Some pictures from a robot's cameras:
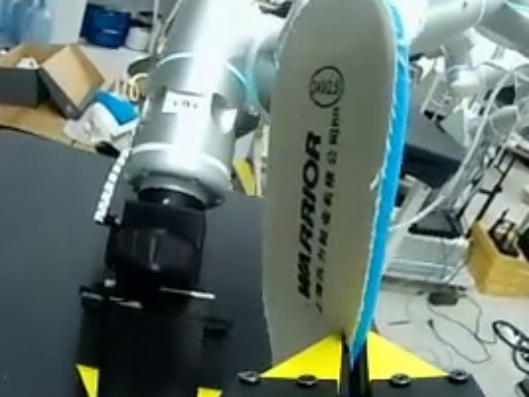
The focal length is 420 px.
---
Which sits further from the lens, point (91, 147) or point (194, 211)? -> Point (91, 147)
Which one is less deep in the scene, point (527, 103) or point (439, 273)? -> Point (527, 103)
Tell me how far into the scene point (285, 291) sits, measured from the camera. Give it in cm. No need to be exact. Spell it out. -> Twelve centimetres
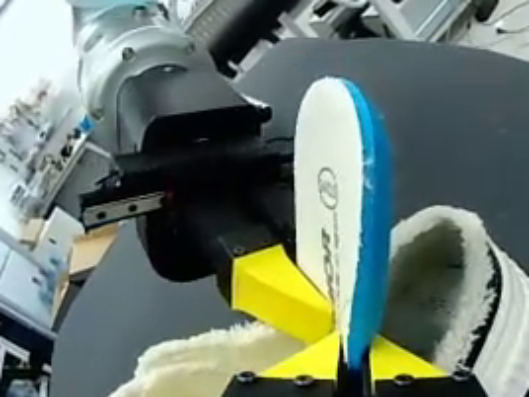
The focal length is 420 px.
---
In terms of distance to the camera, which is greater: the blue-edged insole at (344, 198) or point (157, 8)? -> Point (157, 8)
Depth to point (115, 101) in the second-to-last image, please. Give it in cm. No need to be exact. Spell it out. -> One hundred twenty-seven centimetres
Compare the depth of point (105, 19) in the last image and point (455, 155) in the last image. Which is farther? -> Point (105, 19) in the last image
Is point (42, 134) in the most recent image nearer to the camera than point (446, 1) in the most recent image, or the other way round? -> Point (446, 1) in the most recent image
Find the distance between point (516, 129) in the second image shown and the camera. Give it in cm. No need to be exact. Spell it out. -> Nineteen centimetres
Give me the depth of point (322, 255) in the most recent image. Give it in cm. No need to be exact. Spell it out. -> Twelve centimetres
